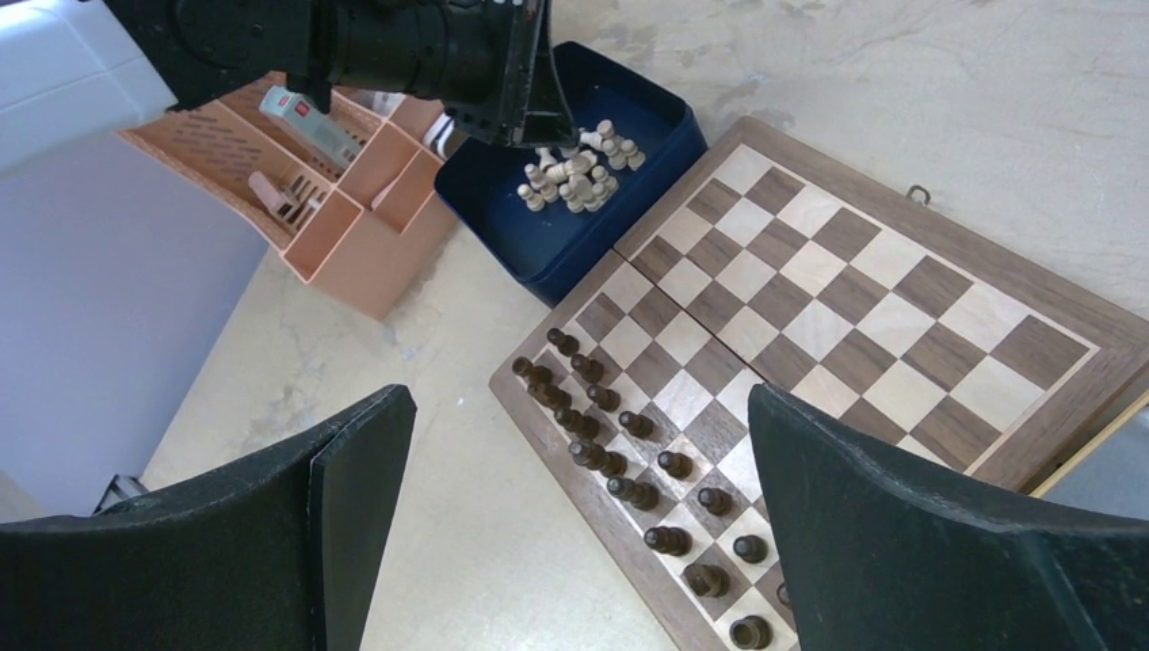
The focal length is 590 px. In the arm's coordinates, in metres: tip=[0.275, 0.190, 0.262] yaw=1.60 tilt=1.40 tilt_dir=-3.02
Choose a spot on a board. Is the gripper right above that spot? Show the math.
Board: pixel (791, 281)
Going straight down, the gripper lands at: (784, 534)
Gap right in the image ≈ 0.032 m
Gap up in the image ≈ 0.149 m
Image right, in the arm's axes = (cos(yaw), sin(yaw)) = (cos(1.60), sin(1.60)) = (-0.029, 1.000)
Image up, in the arm's axes = (-sin(yaw), cos(yaw)) = (-1.000, -0.029)
Move = gap right · image right + gap up · image up = 0.032 · (-0.029, 1.000) + 0.149 · (-1.000, -0.029) = (-0.150, 0.028) m
Goal = tip + move = (0.275, 0.190) + (-0.150, 0.028) = (0.125, 0.218) m
Length of the move = √((-0.150)² + 0.028²) = 0.153 m
Lined up (within 0.02 m)? 0.153 ≥ 0.02, so no
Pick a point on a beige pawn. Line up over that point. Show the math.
Beige pawn: pixel (529, 195)
Going straight down, the gripper lands at: (784, 534)
Gap right in the image ≈ -0.173 m
Gap up in the image ≈ 0.299 m
Image right, in the arm's axes = (cos(yaw), sin(yaw)) = (cos(1.60), sin(1.60)) = (-0.029, 1.000)
Image up, in the arm's axes = (-sin(yaw), cos(yaw)) = (-1.000, -0.029)
Move = gap right · image right + gap up · image up = -0.173 · (-0.029, 1.000) + 0.299 · (-1.000, -0.029) = (-0.294, -0.182) m
Goal = tip + move = (0.275, 0.190) + (-0.294, -0.182) = (-0.019, 0.008) m
Length of the move = √((-0.294)² + (-0.182)²) = 0.346 m
Lined up before the move (within 0.02 m)? 0.346 ≥ 0.02, so no
